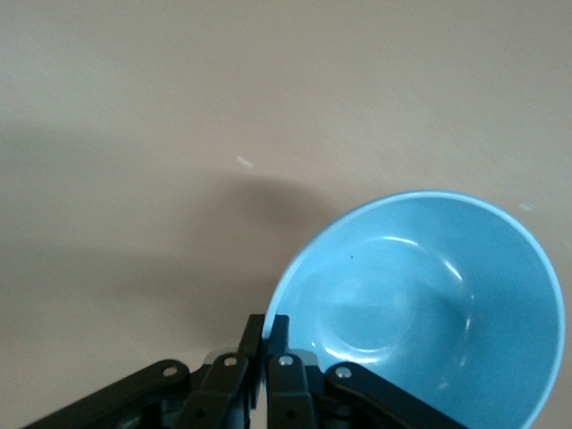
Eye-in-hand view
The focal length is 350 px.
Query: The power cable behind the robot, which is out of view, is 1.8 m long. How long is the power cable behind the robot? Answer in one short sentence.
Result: The power cable is 1.8 m long.
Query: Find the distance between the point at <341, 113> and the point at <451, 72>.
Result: It's about 9.0 centimeters.
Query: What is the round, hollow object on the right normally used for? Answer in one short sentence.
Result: It is normally used for holding food.
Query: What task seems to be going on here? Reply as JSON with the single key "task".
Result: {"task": "gripping a bowl by its rim"}
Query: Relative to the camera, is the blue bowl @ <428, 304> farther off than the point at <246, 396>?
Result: Yes.
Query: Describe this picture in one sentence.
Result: A black robotic gripper is at the rim of an empty light blue bowl, above a plain beige surface.
